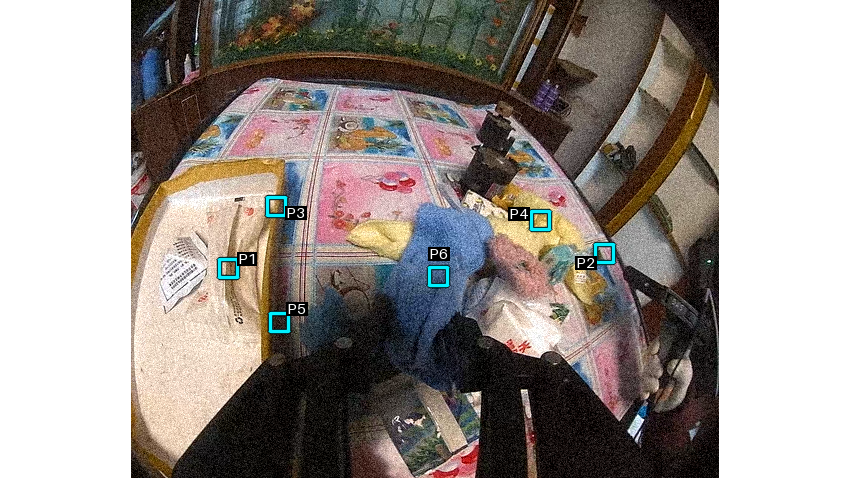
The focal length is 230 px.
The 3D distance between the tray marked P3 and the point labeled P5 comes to four inches.
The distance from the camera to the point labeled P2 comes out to twelve inches.
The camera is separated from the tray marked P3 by six inches.
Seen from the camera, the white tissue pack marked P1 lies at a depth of five inches.
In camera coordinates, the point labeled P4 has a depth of nine inches.
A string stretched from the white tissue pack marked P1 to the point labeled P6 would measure six inches.
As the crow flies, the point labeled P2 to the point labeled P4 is eight inches.
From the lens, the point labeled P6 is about five inches away.
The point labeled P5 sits six inches from the camera.
